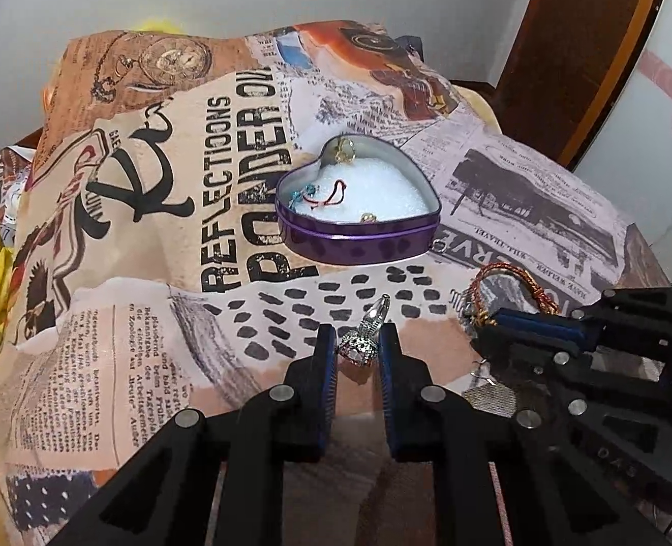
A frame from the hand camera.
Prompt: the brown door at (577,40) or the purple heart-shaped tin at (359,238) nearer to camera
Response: The purple heart-shaped tin

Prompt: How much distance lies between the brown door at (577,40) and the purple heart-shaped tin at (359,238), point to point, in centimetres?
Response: 199.4 cm

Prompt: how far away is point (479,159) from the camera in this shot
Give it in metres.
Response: 0.256 m

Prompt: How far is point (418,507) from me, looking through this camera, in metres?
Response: 0.098 m

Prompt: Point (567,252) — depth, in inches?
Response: 7.5 in

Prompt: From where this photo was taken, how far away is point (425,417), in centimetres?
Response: 7.3 cm

